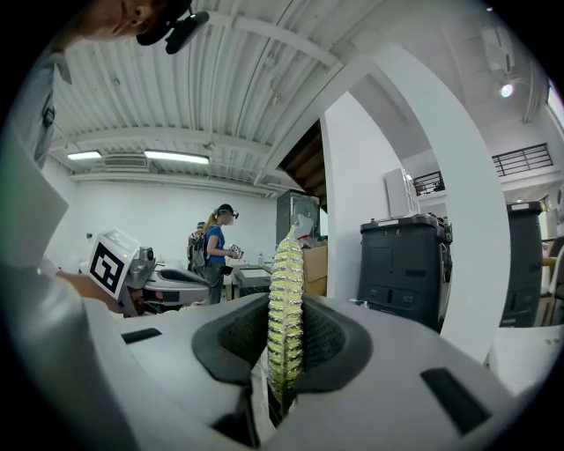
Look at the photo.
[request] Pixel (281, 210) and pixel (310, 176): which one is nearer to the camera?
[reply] pixel (281, 210)
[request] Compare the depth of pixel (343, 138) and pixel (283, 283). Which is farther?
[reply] pixel (343, 138)
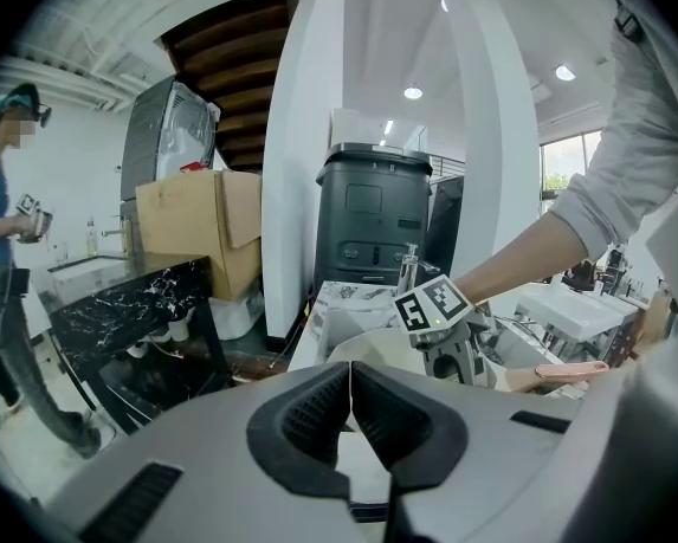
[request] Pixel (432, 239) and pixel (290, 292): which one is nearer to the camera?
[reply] pixel (290, 292)
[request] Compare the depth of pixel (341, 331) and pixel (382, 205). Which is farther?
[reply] pixel (382, 205)
